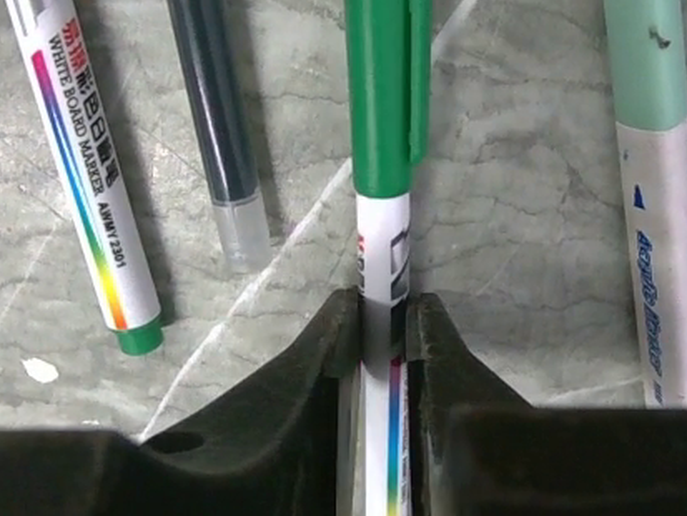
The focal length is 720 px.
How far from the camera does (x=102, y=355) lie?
6.61 inches

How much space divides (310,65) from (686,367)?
0.304ft

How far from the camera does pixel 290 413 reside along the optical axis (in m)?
0.088

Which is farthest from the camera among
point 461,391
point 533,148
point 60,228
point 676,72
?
point 60,228

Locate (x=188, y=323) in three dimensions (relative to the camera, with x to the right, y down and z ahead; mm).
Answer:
(-33, 14, 161)

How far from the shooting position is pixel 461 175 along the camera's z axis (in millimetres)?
136

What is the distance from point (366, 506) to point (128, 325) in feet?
0.224

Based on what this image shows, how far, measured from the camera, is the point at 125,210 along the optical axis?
0.142 m

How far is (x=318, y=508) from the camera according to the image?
3.44 inches

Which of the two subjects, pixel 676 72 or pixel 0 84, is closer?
pixel 676 72

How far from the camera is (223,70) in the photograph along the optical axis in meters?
0.125

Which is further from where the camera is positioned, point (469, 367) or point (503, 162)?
point (503, 162)

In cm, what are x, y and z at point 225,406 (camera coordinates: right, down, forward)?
(-1.4, 1.8, 9.1)

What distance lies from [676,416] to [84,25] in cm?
12.6

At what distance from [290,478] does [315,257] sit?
0.269ft

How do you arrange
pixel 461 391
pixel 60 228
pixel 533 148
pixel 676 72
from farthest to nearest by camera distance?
pixel 60 228
pixel 533 148
pixel 676 72
pixel 461 391

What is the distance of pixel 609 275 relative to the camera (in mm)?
142

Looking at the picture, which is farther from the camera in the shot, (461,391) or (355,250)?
(355,250)

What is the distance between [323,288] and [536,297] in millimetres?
44

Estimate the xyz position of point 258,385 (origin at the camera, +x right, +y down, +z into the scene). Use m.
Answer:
(-0.011, 0.017, 0.099)

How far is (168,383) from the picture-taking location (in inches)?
6.67

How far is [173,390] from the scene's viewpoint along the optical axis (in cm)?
17.0

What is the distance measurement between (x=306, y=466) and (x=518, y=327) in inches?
3.30
